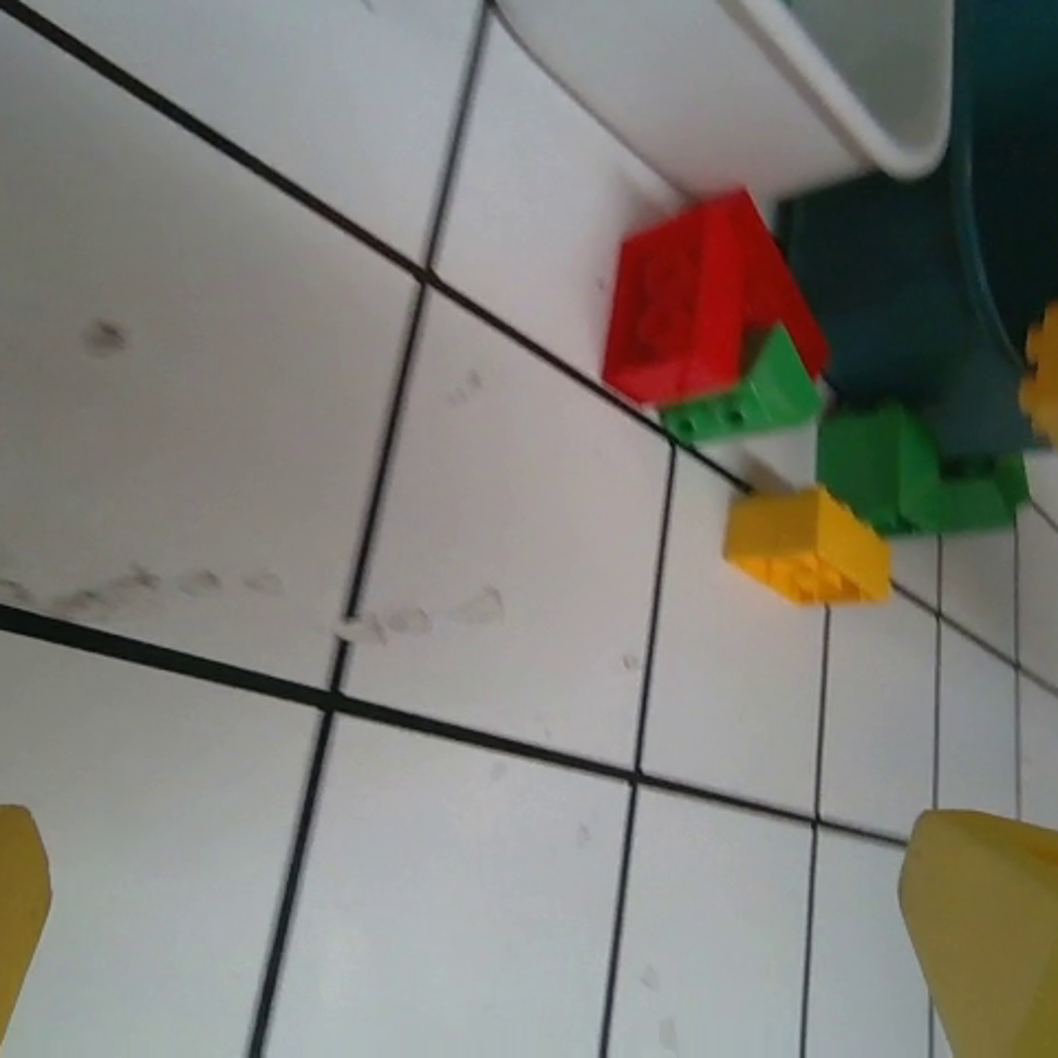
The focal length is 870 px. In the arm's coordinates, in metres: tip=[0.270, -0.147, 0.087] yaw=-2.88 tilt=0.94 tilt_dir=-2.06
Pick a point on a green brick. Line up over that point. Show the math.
Green brick: pixel (752, 393)
Where the gripper would land: (161, 787)
Offset right in the picture ≈ 0.146 m
Offset up in the picture ≈ 0.096 m
Picture right, in the arm's axes = (cos(yaw), sin(yaw)) = (cos(-2.88), sin(-2.88)) = (-0.966, -0.259)
Picture up, in the arm's axes = (-sin(yaw), cos(yaw)) = (0.259, -0.966)
Move = offset right × picture right + offset up × picture up = 0.146 × (-0.966, -0.259) + 0.096 × (0.259, -0.966) = (-0.116, -0.131) m
New position = tip + move = (0.270, -0.147) + (-0.116, -0.131) = (0.154, -0.278) m
Distance to move = √((-0.116)² + (-0.131)²) = 0.175 m
Lined up already (within 0.02 m)? 0.175 ≥ 0.02, so no
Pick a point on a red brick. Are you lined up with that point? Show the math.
Red brick: pixel (697, 298)
Where the gripper would land: (161, 787)
Offset right in the picture ≈ 0.122 m
Offset up in the picture ≈ 0.116 m
Picture right, in the arm's axes = (cos(yaw), sin(yaw)) = (cos(-2.88), sin(-2.88)) = (-0.966, -0.259)
Picture up, in the arm's axes = (-sin(yaw), cos(yaw)) = (0.259, -0.966)
Move = offset right × picture right + offset up × picture up = 0.122 × (-0.966, -0.259) + 0.116 × (0.259, -0.966) = (-0.088, -0.144) m
New position = tip + move = (0.270, -0.147) + (-0.088, -0.144) = (0.182, -0.291) m
Distance to move = √((-0.088)² + (-0.144)²) = 0.169 m
Lined up (within 0.02 m)? 0.169 ≥ 0.02, so no
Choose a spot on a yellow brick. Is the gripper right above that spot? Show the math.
Yellow brick: pixel (807, 545)
Where the gripper would land: (161, 787)
Offset right in the picture ≈ 0.179 m
Offset up in the picture ≈ 0.057 m
Picture right, in the arm's axes = (cos(yaw), sin(yaw)) = (cos(-2.88), sin(-2.88)) = (-0.966, -0.259)
Picture up, in the arm's axes = (-sin(yaw), cos(yaw)) = (0.259, -0.966)
Move = offset right × picture right + offset up × picture up = 0.179 × (-0.966, -0.259) + 0.057 × (0.259, -0.966) = (-0.158, -0.101) m
New position = tip + move = (0.270, -0.147) + (-0.158, -0.101) = (0.112, -0.248) m
Distance to move = √((-0.158)² + (-0.101)²) = 0.188 m
Lined up (within 0.02 m)? 0.188 ≥ 0.02, so no
